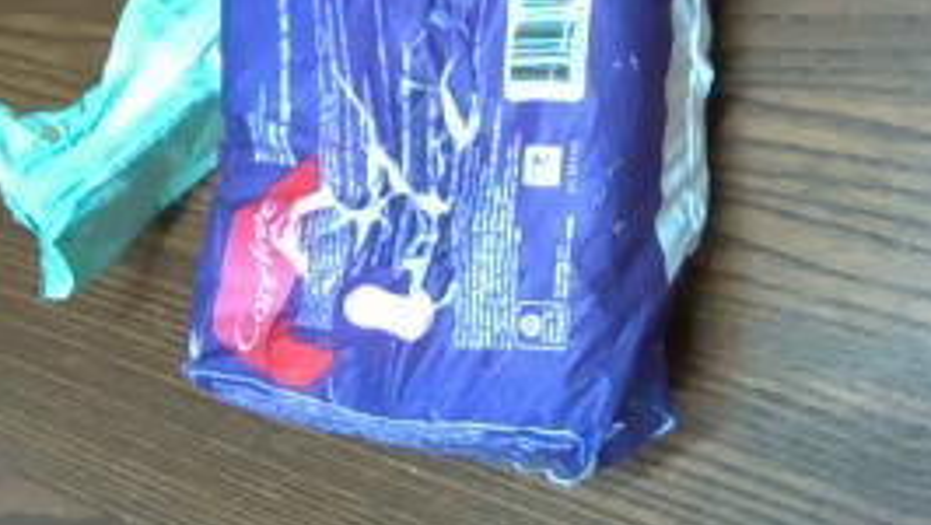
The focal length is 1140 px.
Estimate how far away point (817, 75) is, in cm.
27.9
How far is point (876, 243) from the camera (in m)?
0.265
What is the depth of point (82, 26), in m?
0.422
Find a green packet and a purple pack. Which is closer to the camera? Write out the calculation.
Green packet: pixel (99, 162), depth ~ 35.3 cm
Purple pack: pixel (463, 47), depth ~ 25.9 cm
Comparison: 25.9 < 35.3
Closer to the camera: purple pack
